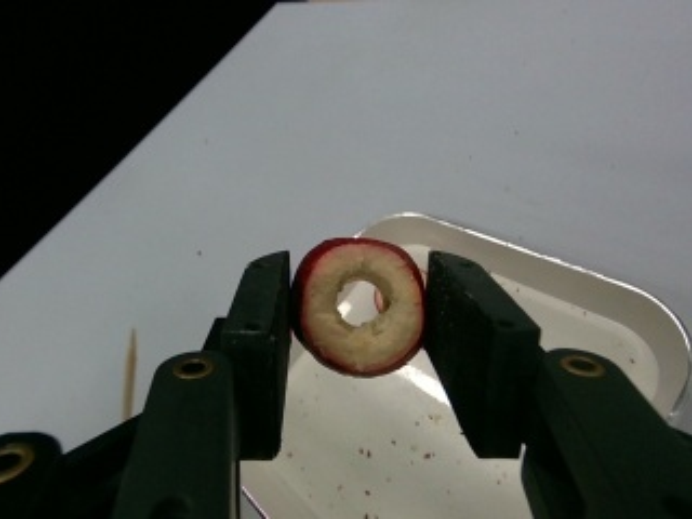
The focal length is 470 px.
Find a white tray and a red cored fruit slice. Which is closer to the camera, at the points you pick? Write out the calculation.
White tray: at (375, 459), depth: about 19.1 cm
Red cored fruit slice: at (362, 351), depth: about 8.1 cm
Depths: 8.1 < 19.1
Closer: red cored fruit slice
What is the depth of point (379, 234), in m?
0.247
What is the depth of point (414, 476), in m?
0.181
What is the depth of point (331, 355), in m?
0.082
